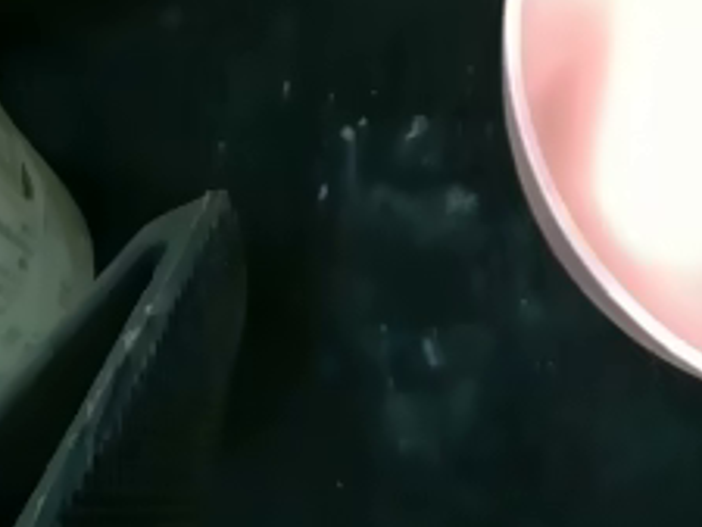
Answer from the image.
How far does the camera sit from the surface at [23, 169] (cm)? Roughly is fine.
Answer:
Close to 19 cm.
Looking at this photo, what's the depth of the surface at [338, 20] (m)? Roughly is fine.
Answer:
It's roughly 0.26 m from the lens.
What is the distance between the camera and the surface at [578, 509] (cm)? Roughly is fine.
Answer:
Depth: 25 cm.
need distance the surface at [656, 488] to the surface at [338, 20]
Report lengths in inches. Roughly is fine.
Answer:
roughly 6 in
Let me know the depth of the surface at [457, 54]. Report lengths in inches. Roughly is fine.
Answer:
10 in, roughly.
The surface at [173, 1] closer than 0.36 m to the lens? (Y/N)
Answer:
Y.
